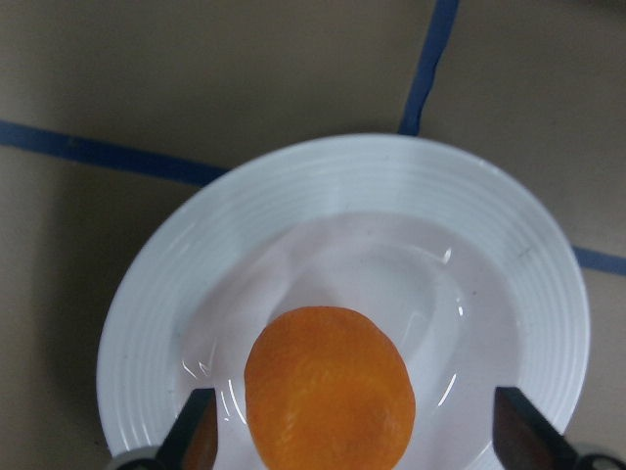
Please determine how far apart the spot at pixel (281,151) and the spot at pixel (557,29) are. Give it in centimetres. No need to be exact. 14 centimetres.
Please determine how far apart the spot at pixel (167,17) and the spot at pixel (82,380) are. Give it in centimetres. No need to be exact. 17 centimetres.
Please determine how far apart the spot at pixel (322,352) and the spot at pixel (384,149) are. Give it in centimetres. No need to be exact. 8 centimetres.
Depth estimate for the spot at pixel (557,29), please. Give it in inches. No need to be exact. 8 inches.
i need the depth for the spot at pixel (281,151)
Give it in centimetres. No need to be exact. 17 centimetres.
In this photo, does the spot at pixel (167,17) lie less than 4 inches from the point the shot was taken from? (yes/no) No.
